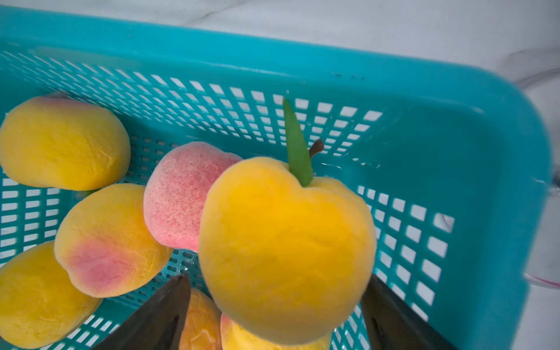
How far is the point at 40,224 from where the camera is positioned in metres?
0.196

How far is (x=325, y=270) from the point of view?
0.068m

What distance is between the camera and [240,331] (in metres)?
0.123

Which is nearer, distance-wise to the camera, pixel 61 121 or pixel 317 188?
pixel 317 188

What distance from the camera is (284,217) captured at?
0.071 m

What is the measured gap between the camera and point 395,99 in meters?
0.069

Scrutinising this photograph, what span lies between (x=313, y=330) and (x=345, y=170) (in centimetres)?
11.9

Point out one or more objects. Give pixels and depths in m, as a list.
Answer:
- yellow-orange round toy peach [285, 248]: 0.069 m

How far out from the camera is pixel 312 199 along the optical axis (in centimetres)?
7.4

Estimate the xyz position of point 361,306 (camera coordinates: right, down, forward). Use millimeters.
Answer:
(44, 61, 97)

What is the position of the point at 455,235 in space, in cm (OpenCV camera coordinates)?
(7.3, 2.3, 7.8)

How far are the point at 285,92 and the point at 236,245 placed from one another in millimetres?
60

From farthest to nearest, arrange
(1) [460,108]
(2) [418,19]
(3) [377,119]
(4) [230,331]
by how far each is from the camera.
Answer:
(2) [418,19], (4) [230,331], (3) [377,119], (1) [460,108]

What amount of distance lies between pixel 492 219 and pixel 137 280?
0.660 ft

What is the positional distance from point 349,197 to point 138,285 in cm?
16.4

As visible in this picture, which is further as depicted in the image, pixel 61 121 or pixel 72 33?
pixel 61 121

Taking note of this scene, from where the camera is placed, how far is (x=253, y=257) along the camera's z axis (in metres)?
0.070

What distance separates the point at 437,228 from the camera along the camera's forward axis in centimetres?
8.6
